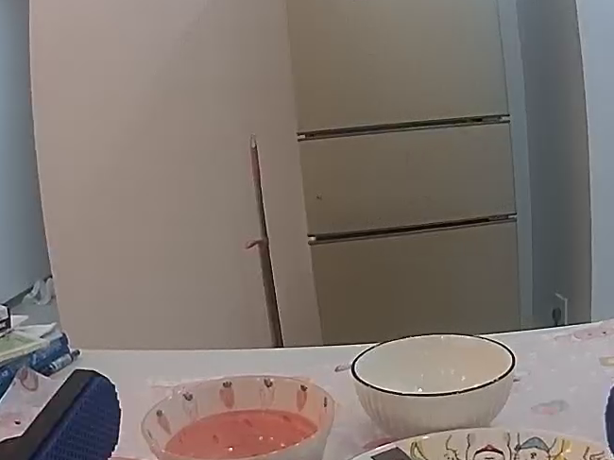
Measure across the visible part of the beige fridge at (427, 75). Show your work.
Physical span ≈ 51.4 cm
Edges: (294, 88), (503, 69)
Apparent span = √((503 − 294)² + (88 − 69)²) = 210 px
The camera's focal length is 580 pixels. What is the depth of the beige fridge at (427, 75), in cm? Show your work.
Depth = focal length × physical span / apparent span = 580 × 51.4 / 210 = 142.0 cm
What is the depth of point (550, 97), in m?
1.718
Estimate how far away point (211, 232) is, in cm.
184.3
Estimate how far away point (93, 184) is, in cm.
180.8
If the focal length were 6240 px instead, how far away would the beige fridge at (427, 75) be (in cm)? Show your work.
Depth = focal length × physical span / apparent span = 6240 × 51.4 / 210 = 1527.3 cm
